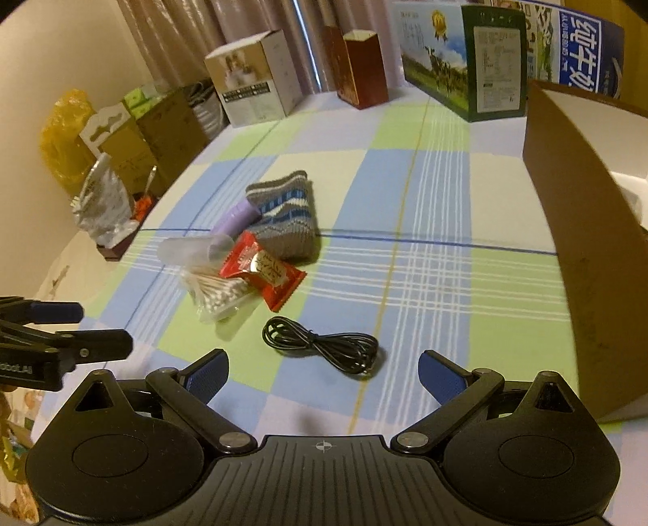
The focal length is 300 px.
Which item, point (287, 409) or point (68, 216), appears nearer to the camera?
point (287, 409)

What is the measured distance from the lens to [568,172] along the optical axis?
0.615 ft

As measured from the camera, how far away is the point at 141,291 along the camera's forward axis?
345mm

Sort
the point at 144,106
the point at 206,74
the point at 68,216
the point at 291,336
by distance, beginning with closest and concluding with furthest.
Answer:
the point at 291,336 → the point at 144,106 → the point at 68,216 → the point at 206,74

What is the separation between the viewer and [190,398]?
72 millimetres

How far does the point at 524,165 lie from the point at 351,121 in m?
0.298

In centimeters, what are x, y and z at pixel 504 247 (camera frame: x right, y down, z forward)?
(17.5, -3.2, 25.4)

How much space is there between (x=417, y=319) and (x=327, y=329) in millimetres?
75

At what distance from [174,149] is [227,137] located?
0.680 m

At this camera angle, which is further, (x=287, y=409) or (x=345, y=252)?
(x=345, y=252)

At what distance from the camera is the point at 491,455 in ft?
0.155

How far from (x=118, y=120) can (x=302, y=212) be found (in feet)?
4.670

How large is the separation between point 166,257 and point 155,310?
7.0 centimetres

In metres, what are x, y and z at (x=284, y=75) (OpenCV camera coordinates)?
(-0.078, -0.421, 0.518)

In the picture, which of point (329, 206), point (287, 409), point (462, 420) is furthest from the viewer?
point (329, 206)

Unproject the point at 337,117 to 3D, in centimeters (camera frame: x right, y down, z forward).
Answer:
(2.8, -29.7, 49.8)

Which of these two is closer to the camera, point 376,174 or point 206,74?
point 376,174

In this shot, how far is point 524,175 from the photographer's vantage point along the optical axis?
0.995ft

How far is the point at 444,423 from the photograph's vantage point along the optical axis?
6.3cm

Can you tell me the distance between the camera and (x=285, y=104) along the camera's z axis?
21.13 inches

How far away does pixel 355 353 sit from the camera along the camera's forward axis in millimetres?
215

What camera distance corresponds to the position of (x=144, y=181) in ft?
3.325

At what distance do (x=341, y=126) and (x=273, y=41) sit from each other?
24.7 cm
